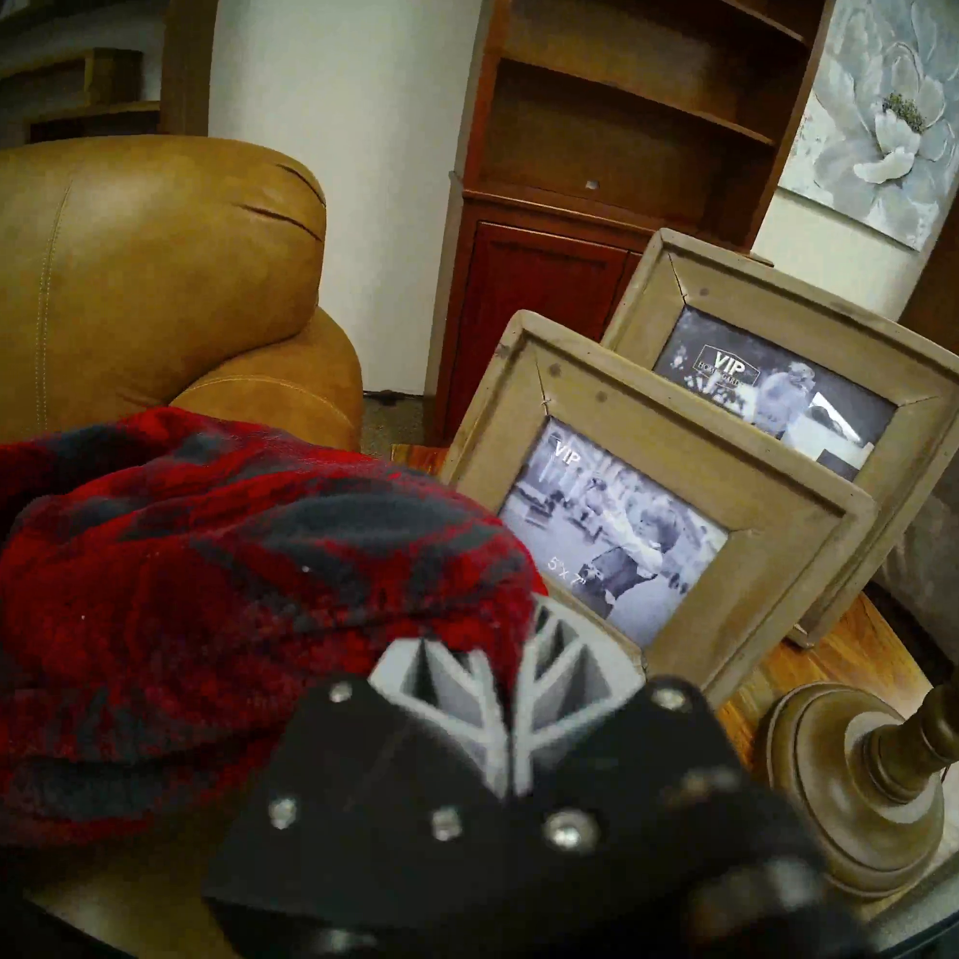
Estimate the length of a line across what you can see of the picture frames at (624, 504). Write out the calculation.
Real span ≈ 29.8 cm
Edges: (466, 413), (806, 609)
Span in the image = √((806 - 466)² + (609 - 413)²) = 392 px
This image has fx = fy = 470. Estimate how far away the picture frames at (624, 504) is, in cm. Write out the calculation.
Distance = focal length × real span / span in the image = 470 × 29.8 / 392 = 35.7 cm
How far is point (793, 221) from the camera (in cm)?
164.9
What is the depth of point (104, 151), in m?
0.46
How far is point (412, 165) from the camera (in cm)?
137.1
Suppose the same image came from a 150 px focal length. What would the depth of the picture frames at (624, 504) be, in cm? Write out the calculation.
Distance = focal length × real span / span in the image = 150 × 29.8 / 392 = 11.4 cm
